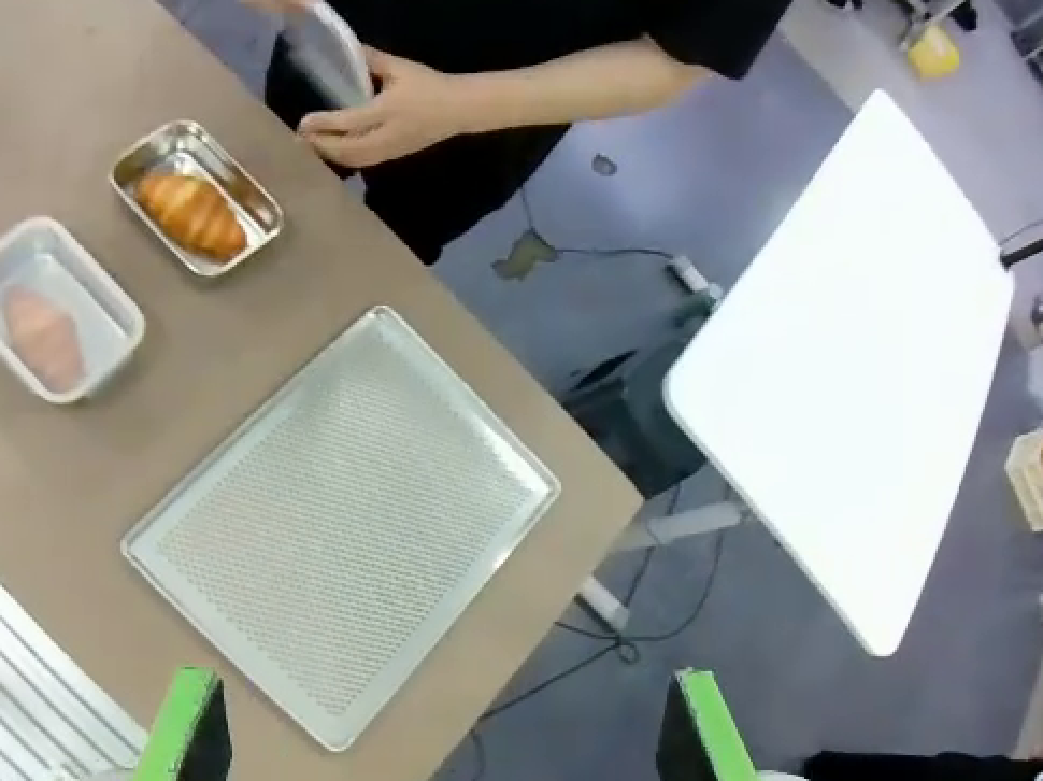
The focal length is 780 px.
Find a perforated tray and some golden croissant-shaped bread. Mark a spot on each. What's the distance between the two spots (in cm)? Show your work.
Perforated tray: pixel (325, 547), depth: about 81.1 cm
Golden croissant-shaped bread: pixel (188, 205), depth: about 78.4 cm
Gap in the image plane: about 40.0 cm
Depth gap = 81.1 - 78.4 = 2.7 cm
Distance = sqrt(gap in the image plane^2 + depth gap^2) = sqrt(40.0^2 + 2.7^2) = 40.1 cm
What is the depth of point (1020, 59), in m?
4.42
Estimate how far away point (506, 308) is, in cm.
199.2
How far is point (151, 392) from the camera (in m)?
0.78
